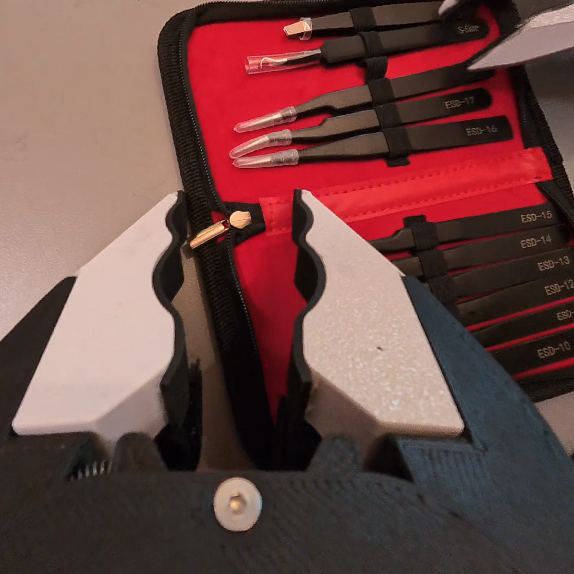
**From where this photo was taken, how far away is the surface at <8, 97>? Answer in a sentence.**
The surface at <8, 97> sits 12.9 cm from the camera.

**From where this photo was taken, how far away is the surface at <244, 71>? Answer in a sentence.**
The surface at <244, 71> sits 15.0 cm from the camera.

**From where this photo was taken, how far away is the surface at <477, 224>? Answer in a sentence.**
The surface at <477, 224> sits 17.1 cm from the camera.

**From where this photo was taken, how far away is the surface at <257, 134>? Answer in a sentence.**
The surface at <257, 134> sits 15.2 cm from the camera.

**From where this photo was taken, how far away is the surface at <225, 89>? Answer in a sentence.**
The surface at <225, 89> sits 14.7 cm from the camera.

